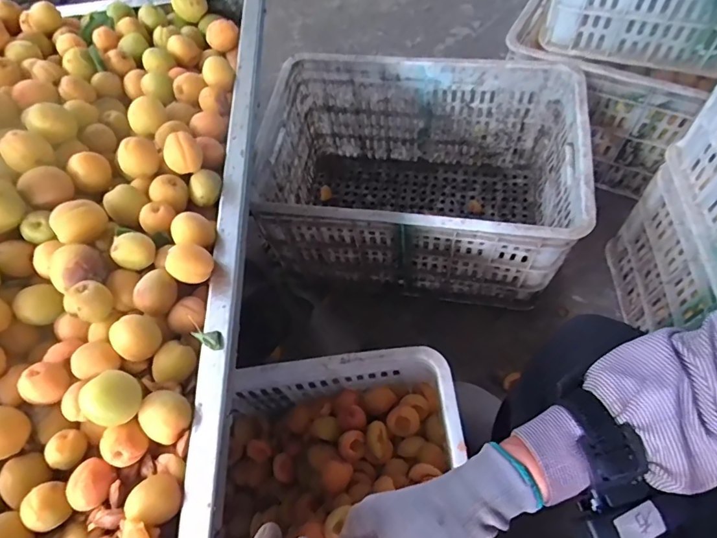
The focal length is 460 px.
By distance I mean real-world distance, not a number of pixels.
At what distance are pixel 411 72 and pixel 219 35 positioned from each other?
0.368 metres

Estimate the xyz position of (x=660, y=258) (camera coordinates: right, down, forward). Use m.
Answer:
(0.477, -0.017, 0.720)

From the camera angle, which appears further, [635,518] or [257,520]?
[257,520]

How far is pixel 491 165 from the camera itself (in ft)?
3.354

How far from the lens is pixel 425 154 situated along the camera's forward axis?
1017 mm

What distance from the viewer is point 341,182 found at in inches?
42.12

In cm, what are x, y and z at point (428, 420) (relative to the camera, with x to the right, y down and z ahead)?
(9.2, 20.0, 60.1)

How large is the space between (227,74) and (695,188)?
649 millimetres

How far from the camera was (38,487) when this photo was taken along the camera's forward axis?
347 mm

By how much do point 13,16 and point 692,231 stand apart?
0.987 m

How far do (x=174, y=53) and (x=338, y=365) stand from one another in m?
0.467

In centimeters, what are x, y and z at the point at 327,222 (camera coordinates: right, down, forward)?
(-5.0, -7.4, 72.6)

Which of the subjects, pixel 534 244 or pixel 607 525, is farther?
pixel 534 244

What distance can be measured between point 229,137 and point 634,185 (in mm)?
827

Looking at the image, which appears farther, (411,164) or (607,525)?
(411,164)

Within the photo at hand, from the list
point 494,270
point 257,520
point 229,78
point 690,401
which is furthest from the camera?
point 494,270

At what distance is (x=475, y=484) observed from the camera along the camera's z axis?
0.289m

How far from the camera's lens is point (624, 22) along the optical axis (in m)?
0.743

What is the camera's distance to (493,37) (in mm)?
1157

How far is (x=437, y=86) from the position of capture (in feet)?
2.810

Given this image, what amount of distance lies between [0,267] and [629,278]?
0.913 metres

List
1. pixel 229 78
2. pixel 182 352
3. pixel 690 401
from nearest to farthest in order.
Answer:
pixel 690 401 < pixel 182 352 < pixel 229 78

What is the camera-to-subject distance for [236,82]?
0.572 meters
